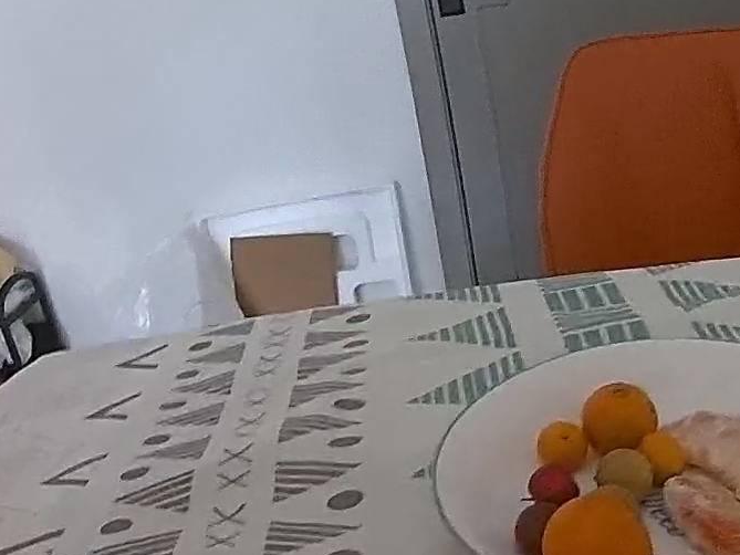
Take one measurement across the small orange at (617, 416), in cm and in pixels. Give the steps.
Real span ≈ 3.6 cm
Endpoints: (585, 433), (651, 400)
Span in pixels = √((651 − 585)² + (433 − 400)²) = 74 px
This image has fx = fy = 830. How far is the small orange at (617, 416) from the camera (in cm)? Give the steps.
Distance = focal length × real span ÷ span in pixels = 830 × 3.6 ÷ 74 = 40.4 cm
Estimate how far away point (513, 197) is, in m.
1.776
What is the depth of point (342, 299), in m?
1.905
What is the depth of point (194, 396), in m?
0.560
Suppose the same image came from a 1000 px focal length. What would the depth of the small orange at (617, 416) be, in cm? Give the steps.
Distance = focal length × real span ÷ span in pixels = 1000 × 3.6 ÷ 74 = 48.6 cm
